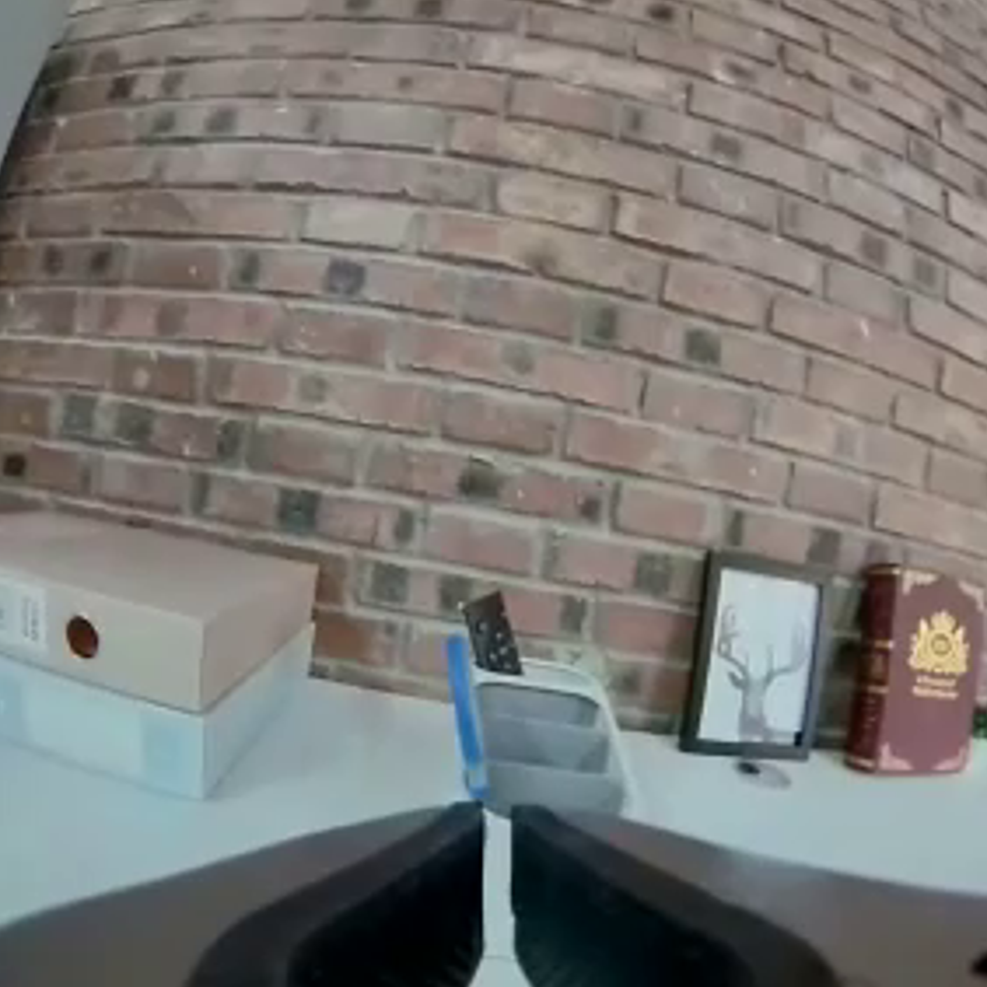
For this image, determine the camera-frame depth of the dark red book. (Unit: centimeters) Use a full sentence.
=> The dark red book lies at roughly 48.2 centimeters from the camera.
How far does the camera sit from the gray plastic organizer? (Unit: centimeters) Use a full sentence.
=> The gray plastic organizer sits 30.6 centimeters from the camera.
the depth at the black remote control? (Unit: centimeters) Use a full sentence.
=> The black remote control has a depth from the camera of 35.7 centimeters.
